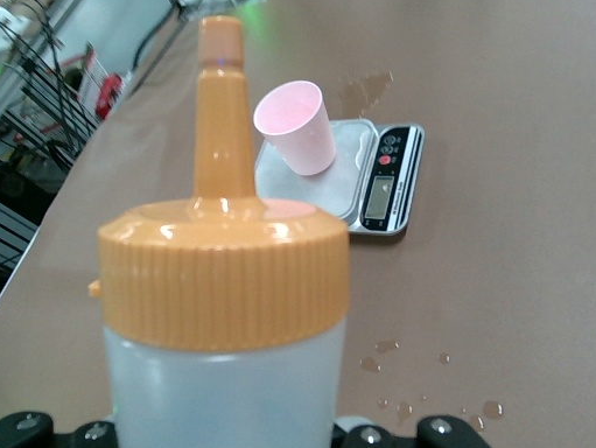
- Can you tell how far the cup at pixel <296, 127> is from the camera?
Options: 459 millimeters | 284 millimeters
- 459 millimeters
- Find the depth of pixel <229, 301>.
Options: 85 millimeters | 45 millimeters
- 85 millimeters
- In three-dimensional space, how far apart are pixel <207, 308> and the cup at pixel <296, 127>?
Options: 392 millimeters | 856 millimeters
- 392 millimeters
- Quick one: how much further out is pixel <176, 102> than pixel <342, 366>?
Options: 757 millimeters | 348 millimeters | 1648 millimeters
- 348 millimeters
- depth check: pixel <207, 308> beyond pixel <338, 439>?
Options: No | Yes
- No
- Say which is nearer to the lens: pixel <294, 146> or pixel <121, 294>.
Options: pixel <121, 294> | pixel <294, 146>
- pixel <121, 294>
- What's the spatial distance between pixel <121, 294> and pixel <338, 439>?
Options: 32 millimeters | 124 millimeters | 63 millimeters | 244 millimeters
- 63 millimeters
